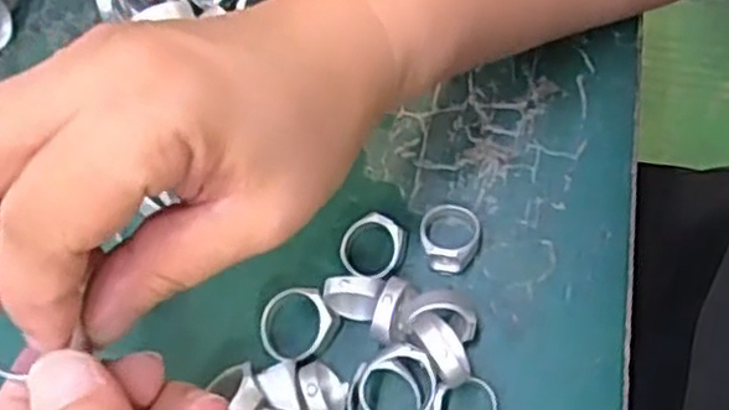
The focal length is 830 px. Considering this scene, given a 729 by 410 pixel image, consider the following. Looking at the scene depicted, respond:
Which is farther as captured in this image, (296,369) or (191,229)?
(296,369)

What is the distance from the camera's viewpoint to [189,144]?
195 millimetres

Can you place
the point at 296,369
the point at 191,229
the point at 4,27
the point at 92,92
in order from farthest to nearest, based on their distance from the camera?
the point at 4,27, the point at 296,369, the point at 191,229, the point at 92,92

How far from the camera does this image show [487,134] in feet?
1.021

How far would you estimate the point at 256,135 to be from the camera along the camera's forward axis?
203mm

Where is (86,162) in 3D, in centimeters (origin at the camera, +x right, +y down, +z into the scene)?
(-5.9, -0.9, 18.8)

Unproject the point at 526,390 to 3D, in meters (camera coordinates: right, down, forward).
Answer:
(0.056, 0.063, 0.280)

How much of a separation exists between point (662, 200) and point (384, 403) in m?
0.225

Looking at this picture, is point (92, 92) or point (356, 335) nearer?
point (92, 92)

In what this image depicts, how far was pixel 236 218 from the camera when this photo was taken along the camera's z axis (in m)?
0.217

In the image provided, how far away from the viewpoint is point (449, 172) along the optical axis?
30.9 centimetres

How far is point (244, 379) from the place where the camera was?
279 millimetres

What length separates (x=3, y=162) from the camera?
194 millimetres

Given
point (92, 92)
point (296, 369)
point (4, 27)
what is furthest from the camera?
point (4, 27)

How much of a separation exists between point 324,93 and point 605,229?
0.132 m

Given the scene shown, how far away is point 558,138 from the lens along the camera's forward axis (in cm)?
30.7

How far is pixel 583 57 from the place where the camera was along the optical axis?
31.5 centimetres

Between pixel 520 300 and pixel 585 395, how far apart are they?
39 millimetres

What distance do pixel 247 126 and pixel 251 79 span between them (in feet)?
0.037

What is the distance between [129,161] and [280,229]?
1.84 inches

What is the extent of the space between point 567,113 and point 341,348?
0.121 metres

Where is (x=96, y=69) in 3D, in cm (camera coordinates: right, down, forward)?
(-5.9, -3.0, 19.3)
